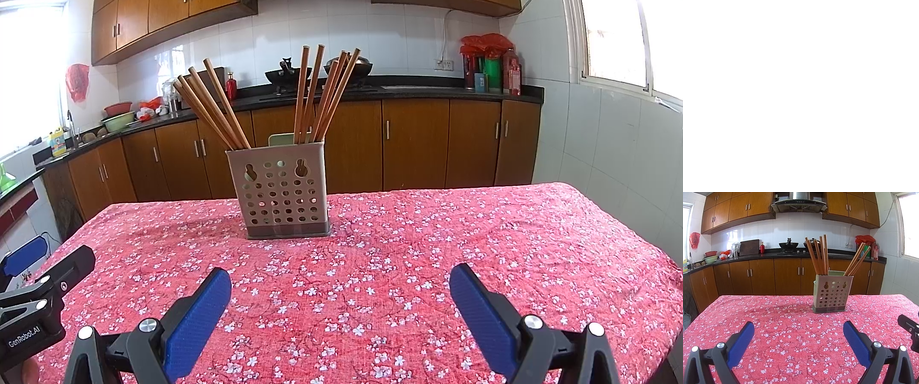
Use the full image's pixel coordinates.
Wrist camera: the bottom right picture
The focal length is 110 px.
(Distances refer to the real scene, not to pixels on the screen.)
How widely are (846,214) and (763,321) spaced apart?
1982 mm

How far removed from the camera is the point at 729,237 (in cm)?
179.0

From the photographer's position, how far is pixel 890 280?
1426 millimetres

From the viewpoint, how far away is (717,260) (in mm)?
1614

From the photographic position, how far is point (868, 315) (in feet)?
1.19

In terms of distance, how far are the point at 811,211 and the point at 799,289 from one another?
150.1 centimetres

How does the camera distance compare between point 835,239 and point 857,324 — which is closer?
point 857,324

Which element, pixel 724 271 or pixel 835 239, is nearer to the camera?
pixel 724 271

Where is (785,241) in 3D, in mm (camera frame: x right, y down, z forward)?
(-291, -896, 1915)

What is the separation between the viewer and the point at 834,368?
0.579ft

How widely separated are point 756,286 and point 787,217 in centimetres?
140.9

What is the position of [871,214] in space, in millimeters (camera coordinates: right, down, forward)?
(1379, -1446, 1388)

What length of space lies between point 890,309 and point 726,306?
0.78 metres

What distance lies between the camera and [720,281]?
60.02 inches

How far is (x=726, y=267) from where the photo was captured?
1.45 meters

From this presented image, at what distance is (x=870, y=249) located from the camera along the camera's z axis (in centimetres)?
172.6

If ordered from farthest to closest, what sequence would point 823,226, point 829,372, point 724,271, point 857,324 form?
1. point 823,226
2. point 724,271
3. point 857,324
4. point 829,372
